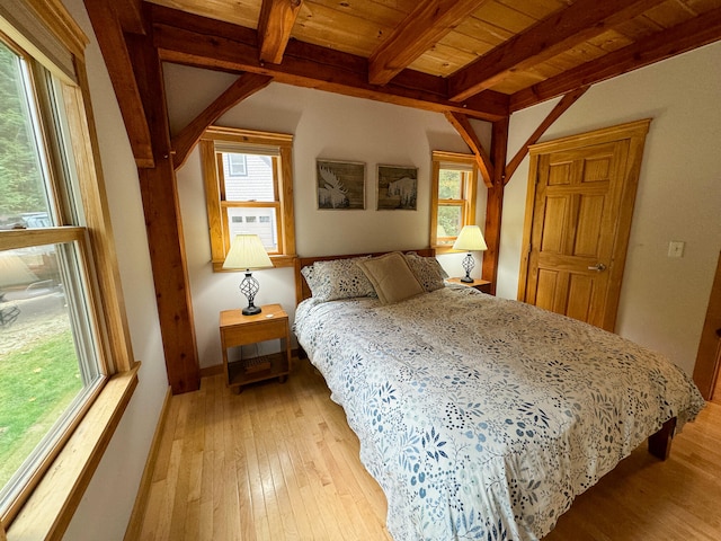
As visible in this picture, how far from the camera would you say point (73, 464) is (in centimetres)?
84

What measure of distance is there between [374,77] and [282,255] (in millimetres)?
1660

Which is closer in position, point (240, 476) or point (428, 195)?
point (240, 476)

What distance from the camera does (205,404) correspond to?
218 cm

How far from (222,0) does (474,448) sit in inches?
102

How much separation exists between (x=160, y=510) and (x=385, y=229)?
2.59 meters

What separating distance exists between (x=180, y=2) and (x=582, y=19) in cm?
242

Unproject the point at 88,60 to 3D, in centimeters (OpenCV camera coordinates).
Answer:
(-116, -90, 127)

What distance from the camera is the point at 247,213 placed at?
100 inches

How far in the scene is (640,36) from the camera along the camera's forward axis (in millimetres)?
2215

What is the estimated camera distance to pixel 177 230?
2.12 meters

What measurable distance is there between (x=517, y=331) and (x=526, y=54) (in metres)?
1.94

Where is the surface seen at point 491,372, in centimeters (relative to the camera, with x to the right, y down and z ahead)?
(58, 45, 131)

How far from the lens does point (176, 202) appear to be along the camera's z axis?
212 centimetres

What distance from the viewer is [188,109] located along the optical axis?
2.22m

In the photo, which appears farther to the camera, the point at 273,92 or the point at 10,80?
the point at 273,92

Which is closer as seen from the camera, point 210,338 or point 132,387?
point 132,387

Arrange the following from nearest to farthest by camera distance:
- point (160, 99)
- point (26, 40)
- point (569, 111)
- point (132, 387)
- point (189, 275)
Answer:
point (26, 40)
point (132, 387)
point (160, 99)
point (189, 275)
point (569, 111)

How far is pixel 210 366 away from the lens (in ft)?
8.39

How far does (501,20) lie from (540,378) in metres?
2.24

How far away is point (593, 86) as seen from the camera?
2627 millimetres

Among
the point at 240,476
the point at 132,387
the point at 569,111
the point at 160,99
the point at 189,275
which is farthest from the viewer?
the point at 569,111

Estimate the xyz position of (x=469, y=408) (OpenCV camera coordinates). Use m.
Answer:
(0.39, 0.50, 1.08)
